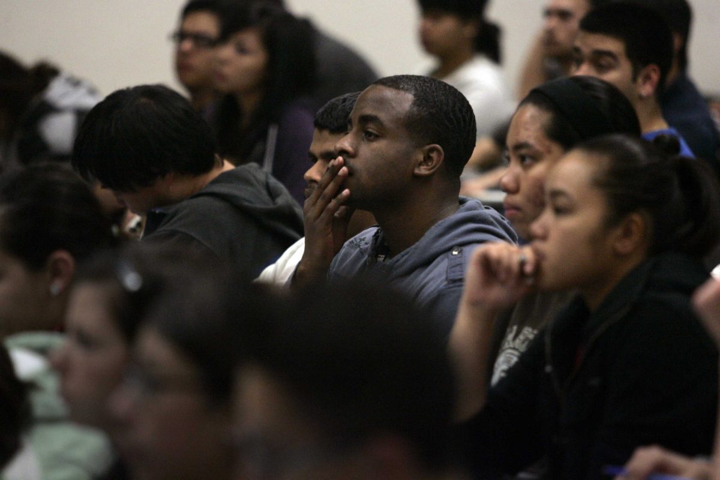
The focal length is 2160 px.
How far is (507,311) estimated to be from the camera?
447 cm

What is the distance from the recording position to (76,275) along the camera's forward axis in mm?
3871

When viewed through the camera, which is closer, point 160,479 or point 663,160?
point 160,479

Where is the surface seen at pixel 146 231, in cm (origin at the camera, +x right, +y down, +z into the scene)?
(-58, -2, 584)

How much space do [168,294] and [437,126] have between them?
1993 millimetres

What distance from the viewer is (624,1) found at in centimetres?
652

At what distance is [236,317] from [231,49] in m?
5.33

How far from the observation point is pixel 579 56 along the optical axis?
6.45 m

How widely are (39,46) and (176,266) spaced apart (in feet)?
32.4

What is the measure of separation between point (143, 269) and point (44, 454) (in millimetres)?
425

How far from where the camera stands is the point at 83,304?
128 inches

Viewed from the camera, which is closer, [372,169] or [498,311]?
[498,311]

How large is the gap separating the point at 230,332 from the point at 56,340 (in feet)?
3.83

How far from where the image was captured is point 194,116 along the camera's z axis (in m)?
5.87

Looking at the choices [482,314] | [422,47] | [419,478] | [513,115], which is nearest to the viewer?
[419,478]

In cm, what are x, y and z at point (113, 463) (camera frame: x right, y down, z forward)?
(-39, 35, 341)

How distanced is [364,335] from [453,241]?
246 centimetres

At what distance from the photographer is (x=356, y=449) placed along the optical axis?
2.16m

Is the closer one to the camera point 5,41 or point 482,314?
point 482,314

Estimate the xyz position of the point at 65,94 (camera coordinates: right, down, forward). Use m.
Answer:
(-1.22, -0.60, 8.93)

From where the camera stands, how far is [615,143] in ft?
12.0

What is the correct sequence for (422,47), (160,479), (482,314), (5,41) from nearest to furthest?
(160,479), (482,314), (422,47), (5,41)

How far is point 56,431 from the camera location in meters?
3.53
